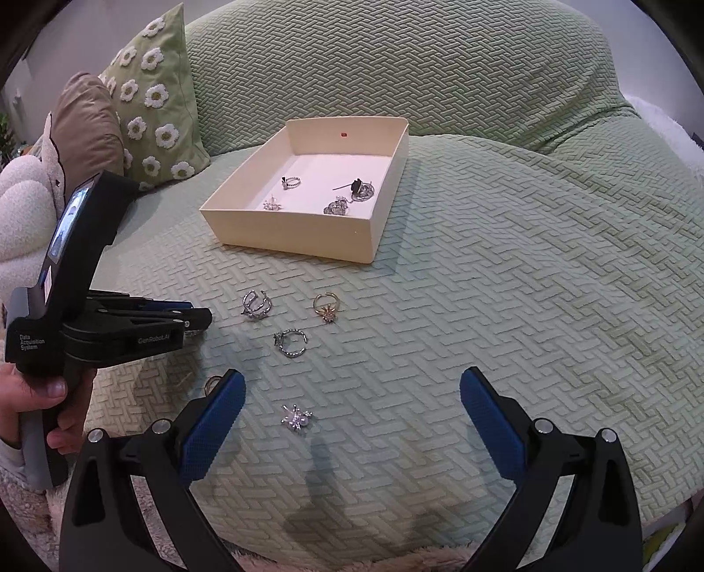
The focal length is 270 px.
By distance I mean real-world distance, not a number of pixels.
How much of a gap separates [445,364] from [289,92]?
1.481 feet

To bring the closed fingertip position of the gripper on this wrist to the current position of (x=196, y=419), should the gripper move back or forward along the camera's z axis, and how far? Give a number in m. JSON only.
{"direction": "back", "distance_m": 0.060}

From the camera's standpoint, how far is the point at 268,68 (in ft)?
1.05

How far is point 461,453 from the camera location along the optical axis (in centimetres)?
13.5

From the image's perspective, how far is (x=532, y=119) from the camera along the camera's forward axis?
289mm

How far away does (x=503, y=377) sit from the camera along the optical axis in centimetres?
15.5

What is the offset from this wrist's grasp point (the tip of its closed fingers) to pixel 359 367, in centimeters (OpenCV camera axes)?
(0.5, 1.4, 4.8)

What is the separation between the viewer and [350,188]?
0.953 ft

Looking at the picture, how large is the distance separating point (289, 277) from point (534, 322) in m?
0.20

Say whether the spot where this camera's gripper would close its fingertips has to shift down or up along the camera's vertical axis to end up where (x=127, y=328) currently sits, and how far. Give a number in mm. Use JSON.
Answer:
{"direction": "up", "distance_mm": 18}

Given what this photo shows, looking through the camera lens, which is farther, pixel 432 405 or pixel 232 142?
pixel 232 142

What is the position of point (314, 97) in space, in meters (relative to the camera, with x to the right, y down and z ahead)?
(-0.057, -0.315, 0.353)

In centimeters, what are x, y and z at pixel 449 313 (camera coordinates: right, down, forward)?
(7.3, 1.6, 18.9)

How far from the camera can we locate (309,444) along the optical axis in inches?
5.99

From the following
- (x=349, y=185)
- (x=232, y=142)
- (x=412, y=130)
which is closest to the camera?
(x=349, y=185)

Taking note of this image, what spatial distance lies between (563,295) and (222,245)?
329 millimetres

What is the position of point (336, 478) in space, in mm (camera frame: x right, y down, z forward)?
(-8, 115, 138)

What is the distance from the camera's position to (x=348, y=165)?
1.055ft

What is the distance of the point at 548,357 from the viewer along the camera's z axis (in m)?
0.15

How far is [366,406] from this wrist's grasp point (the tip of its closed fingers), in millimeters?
50

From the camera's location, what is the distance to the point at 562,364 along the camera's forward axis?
0.15 metres

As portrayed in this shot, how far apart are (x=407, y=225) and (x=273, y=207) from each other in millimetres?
147

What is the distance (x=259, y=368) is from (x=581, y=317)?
25.4 cm

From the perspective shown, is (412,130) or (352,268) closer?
(352,268)

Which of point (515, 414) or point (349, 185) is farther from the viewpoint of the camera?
point (349, 185)

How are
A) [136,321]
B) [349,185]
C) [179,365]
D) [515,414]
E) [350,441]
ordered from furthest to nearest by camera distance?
1. [349,185]
2. [179,365]
3. [350,441]
4. [136,321]
5. [515,414]

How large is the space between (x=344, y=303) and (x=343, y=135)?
242 millimetres
